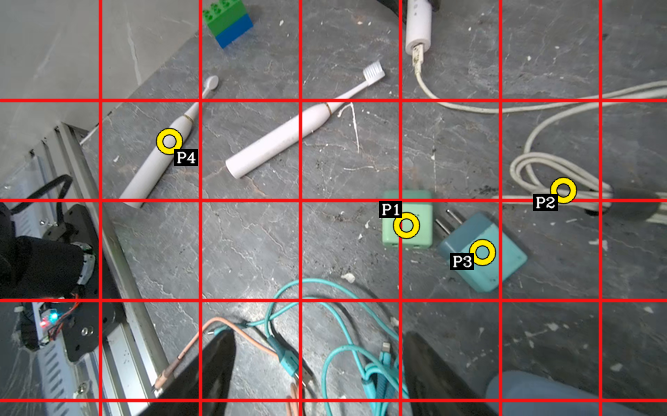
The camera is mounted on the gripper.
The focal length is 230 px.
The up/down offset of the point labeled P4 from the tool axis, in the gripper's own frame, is 0.9 in up.
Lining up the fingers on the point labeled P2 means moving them 7.5 in to the right and 0.7 in up.
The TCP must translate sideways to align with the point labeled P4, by 8.3 in to the left.
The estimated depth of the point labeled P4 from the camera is 12.6 in.
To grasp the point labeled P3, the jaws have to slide right.
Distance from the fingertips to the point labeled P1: 5.1 in.
